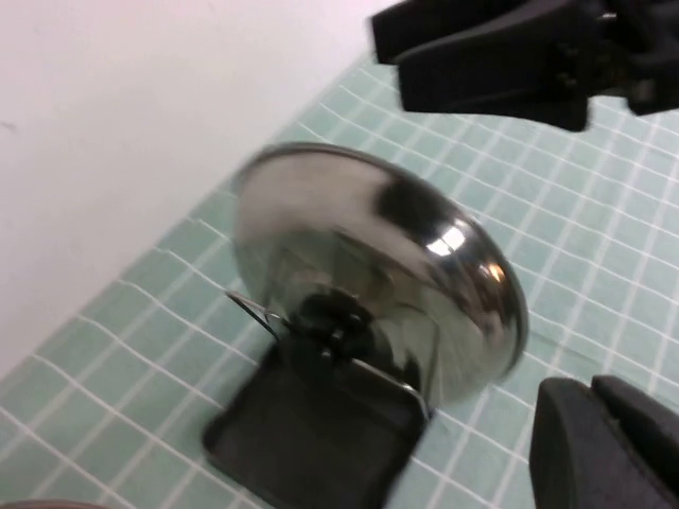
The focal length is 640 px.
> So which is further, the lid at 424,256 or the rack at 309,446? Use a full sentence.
Given the lid at 424,256 and the rack at 309,446, the farther one from the lens is the rack.
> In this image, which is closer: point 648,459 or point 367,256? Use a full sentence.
Out of point 648,459 and point 367,256, closest to the camera is point 648,459.
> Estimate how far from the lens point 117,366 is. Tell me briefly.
Measured from the camera, point 117,366 is 538 millimetres away.
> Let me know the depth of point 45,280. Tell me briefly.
The picture puts point 45,280 at a depth of 511 millimetres.
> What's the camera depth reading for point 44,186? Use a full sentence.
From where the picture was taken, point 44,186 is about 465 millimetres away.
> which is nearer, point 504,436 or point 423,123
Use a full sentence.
Weighing point 504,436 against point 423,123 for camera distance, the nearer is point 504,436.
